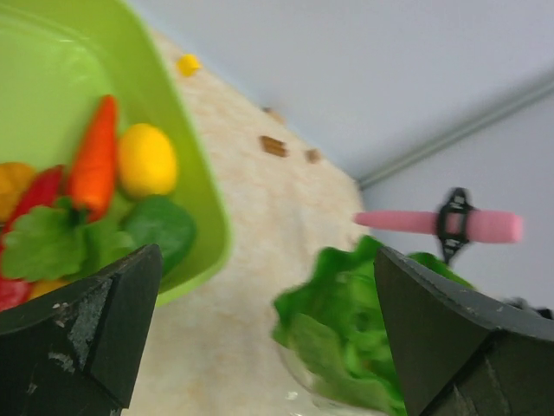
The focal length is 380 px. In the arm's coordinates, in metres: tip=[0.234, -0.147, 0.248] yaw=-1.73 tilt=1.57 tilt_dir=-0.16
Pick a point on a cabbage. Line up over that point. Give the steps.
Cabbage: at (343, 321)
Spot straight below the gripper: (29, 375)
Error right in the image ≈ 0.060 m
Error up in the image ≈ -0.007 m (as if seen from straight overhead; perspective puts the point's pixel above the landing spot)
Image right, in the arm's axes = (cos(yaw), sin(yaw)) = (cos(-1.73), sin(-1.73)) = (-0.159, -0.987)
Image up, in the arm's axes = (-sin(yaw), cos(yaw)) = (0.987, -0.159)
Move = error right × image right + error up × image up = 0.060 × (-0.159, -0.987) + (-0.007) × (0.987, -0.159) = (-0.016, -0.058) m
Target = tip + move = (0.234, -0.147) + (-0.016, -0.058) = (0.218, -0.205) m
Length of the move = √((-0.016)² + (-0.058)²) = 0.060 m
Lined up to begin with (within 0.02 m)? 0.060 ≥ 0.02, so no
